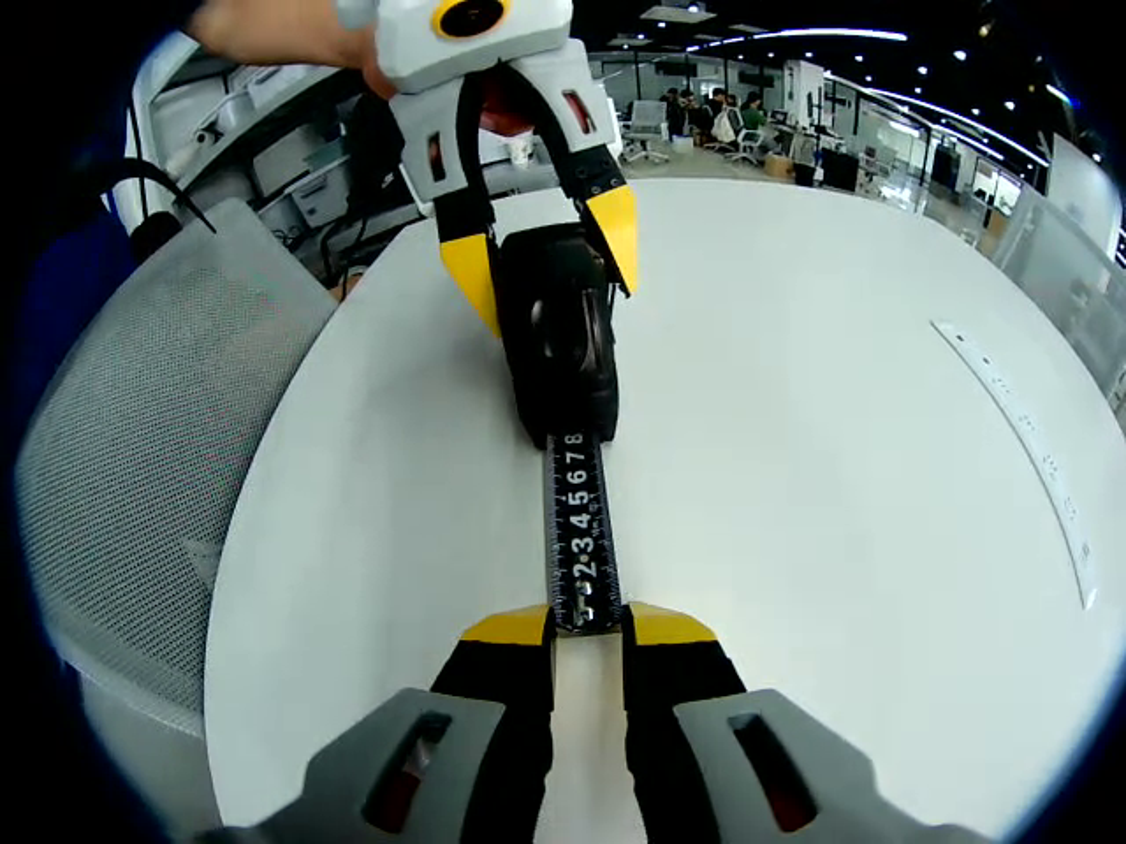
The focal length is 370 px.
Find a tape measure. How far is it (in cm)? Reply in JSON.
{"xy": [584, 588], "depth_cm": 11.3}
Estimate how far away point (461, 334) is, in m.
0.248
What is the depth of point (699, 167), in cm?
319.3
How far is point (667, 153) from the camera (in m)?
3.734
